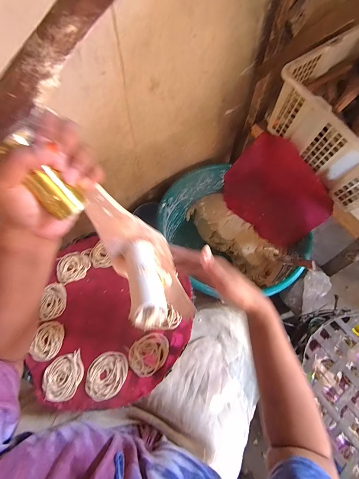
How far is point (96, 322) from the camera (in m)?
0.497
